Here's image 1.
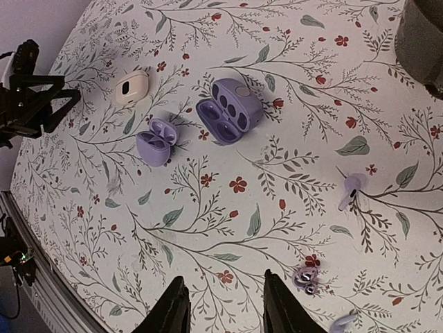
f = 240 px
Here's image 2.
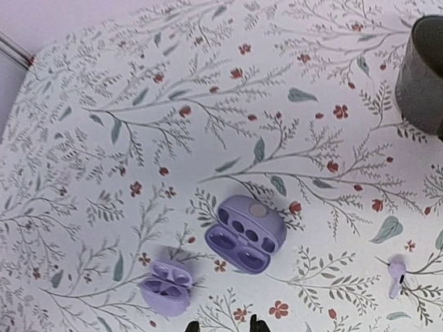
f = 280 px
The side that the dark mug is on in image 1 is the right.
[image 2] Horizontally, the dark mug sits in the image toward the right.
